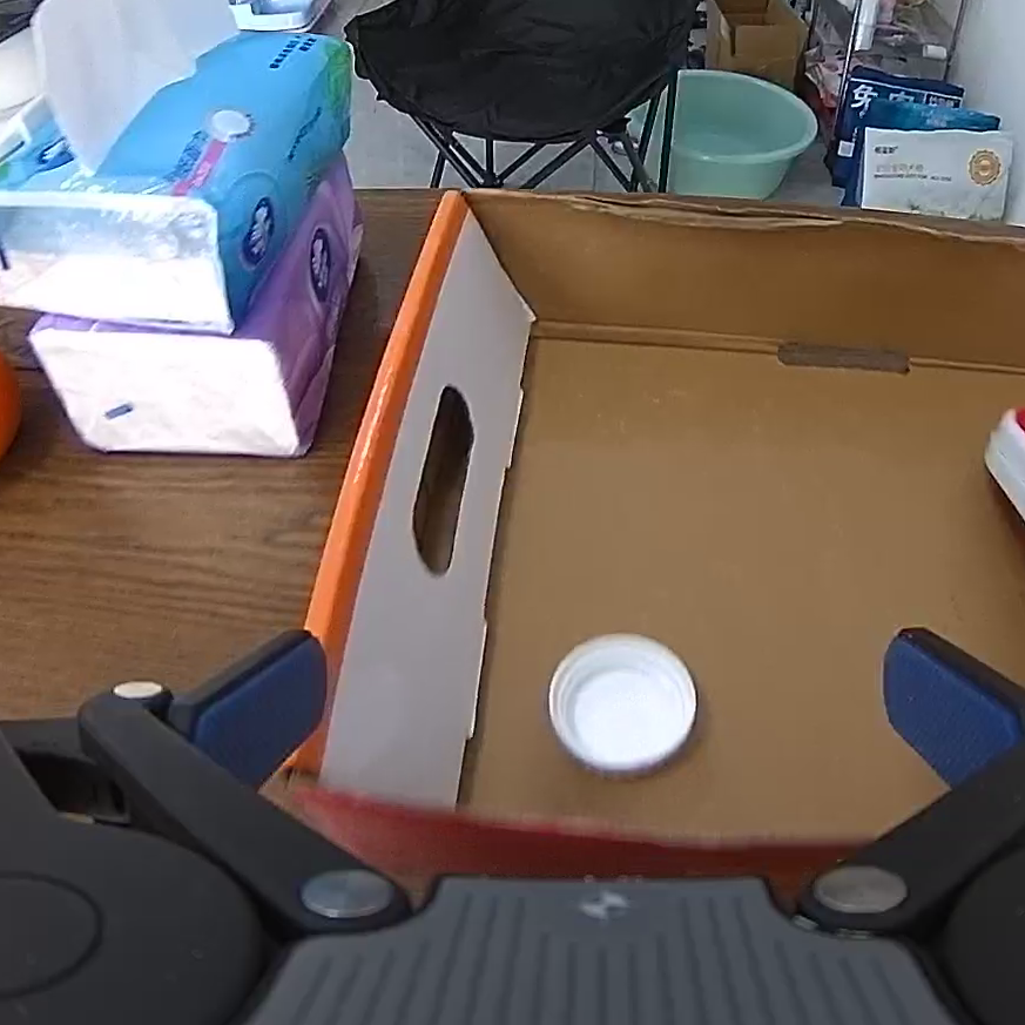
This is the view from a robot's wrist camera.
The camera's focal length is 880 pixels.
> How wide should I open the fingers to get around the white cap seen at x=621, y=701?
4.2 cm
